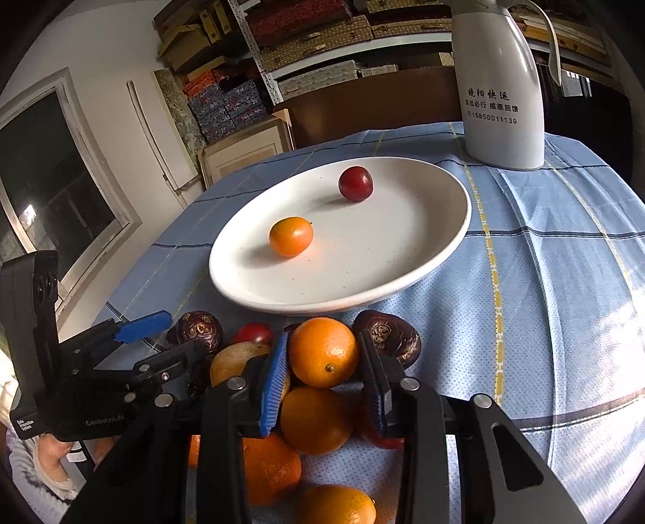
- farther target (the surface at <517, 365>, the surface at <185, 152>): The surface at <185, 152>
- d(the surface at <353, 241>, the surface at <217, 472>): 0.212 meters
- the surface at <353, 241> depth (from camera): 0.230 meters
